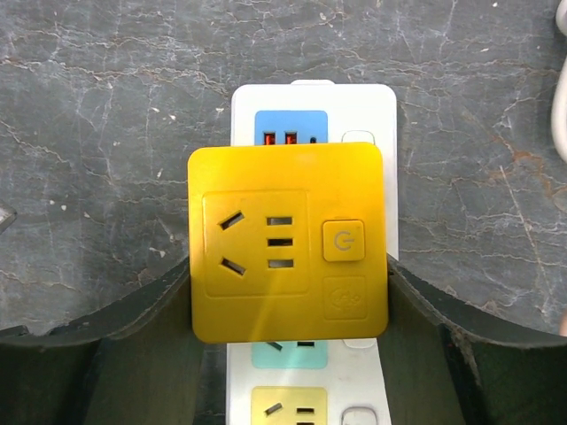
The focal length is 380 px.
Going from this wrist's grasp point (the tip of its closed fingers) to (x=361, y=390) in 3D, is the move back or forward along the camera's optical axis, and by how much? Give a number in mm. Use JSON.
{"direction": "forward", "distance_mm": 22}

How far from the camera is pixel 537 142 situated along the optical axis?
202mm

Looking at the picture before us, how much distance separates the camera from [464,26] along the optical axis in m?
0.210

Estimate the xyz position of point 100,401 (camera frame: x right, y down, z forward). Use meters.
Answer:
(-0.030, 0.031, 0.064)

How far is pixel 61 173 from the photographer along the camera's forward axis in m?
0.214

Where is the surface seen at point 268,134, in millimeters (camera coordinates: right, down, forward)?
(-6, -34, 165)

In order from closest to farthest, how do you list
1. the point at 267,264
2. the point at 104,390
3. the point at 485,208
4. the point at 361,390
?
the point at 104,390
the point at 267,264
the point at 361,390
the point at 485,208

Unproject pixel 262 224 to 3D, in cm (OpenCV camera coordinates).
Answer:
(-0.6, 0.4, 11.7)

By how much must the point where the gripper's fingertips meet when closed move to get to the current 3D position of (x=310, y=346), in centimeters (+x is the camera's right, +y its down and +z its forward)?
(0.9, 4.3, 2.2)

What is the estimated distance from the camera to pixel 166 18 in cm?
21.8

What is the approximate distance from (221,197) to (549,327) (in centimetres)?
18.7

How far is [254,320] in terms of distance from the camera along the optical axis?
0.380 ft

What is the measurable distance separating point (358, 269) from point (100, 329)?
7.1 centimetres

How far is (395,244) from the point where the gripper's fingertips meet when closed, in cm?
7.0

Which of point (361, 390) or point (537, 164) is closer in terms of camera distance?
point (361, 390)

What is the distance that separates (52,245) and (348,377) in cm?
16.9

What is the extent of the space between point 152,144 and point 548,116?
0.218 meters

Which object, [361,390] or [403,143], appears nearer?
[361,390]

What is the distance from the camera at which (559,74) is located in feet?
0.672

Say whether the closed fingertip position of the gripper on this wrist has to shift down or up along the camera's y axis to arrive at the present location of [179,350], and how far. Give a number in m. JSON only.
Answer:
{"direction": "down", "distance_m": 0.020}

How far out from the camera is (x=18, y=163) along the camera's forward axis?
21.5 cm

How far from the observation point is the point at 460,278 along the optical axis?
19.9 centimetres

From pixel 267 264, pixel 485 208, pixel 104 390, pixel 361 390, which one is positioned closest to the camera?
pixel 104 390

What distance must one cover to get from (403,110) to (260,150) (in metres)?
0.120

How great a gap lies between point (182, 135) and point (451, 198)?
5.92 inches

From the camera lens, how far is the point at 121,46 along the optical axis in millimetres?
218

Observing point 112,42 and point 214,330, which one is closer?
point 214,330
